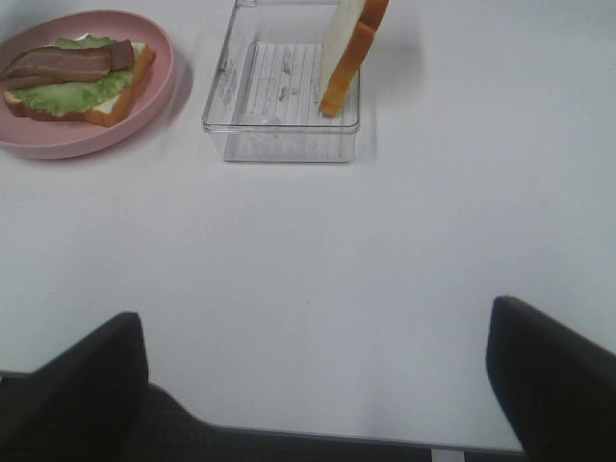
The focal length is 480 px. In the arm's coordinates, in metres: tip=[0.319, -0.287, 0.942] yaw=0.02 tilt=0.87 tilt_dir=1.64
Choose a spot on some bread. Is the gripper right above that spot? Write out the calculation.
Bread: pixel (358, 18)
Spot straight below the gripper: (322, 423)
Offset right in the image ≈ 0.036 m
Offset up in the image ≈ 0.281 m
Image right, in the arm's axes = (cos(yaw), sin(yaw)) = (cos(0.02), sin(0.02)) = (1.000, 0.020)
Image up, in the arm's axes = (-sin(yaw), cos(yaw)) = (-0.020, 1.000)
Move = offset right × image right + offset up × image up = 0.036 × (1.000, 0.020) + 0.281 × (-0.020, 1.000) = (0.030, 0.282) m
Target = tip + move = (0.319, -0.287) + (0.030, 0.282) = (0.349, -0.005) m
Distance to move = √(0.030² + 0.282²) = 0.284 m
Lined up (within 0.02 m)? 0.284 ≥ 0.02, so no
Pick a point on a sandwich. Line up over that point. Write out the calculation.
Sandwich: pixel (87, 79)
Spot straight below the gripper: (322, 423)
Offset right in the image ≈ -0.213 m
Offset up in the image ≈ 0.300 m
Image right, in the arm's axes = (cos(yaw), sin(yaw)) = (cos(0.02), sin(0.02)) = (1.000, 0.020)
Image up, in the arm's axes = (-sin(yaw), cos(yaw)) = (-0.020, 1.000)
Move = offset right × image right + offset up × image up = -0.213 × (1.000, 0.020) + 0.300 × (-0.020, 1.000) = (-0.219, 0.296) m
Target = tip + move = (0.319, -0.287) + (-0.219, 0.296) = (0.100, 0.009) m
Distance to move = √((-0.219)² + 0.296²) = 0.368 m
Lined up to begin with (within 0.02 m)? 0.368 ≥ 0.02, so no
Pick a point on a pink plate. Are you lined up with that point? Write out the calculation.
Pink plate: pixel (26, 137)
Spot straight below the gripper: (322, 423)
Offset right in the image ≈ -0.273 m
Offset up in the image ≈ 0.255 m
Image right, in the arm's axes = (cos(yaw), sin(yaw)) = (cos(0.02), sin(0.02)) = (1.000, 0.020)
Image up, in the arm's axes = (-sin(yaw), cos(yaw)) = (-0.020, 1.000)
Move = offset right × image right + offset up × image up = -0.273 × (1.000, 0.020) + 0.255 × (-0.020, 1.000) = (-0.278, 0.250) m
Target = tip + move = (0.319, -0.287) + (-0.278, 0.250) = (0.041, -0.037) m
Distance to move = √((-0.278)² + 0.250²) = 0.374 m
Lined up (within 0.02 m)? 0.374 ≥ 0.02, so no
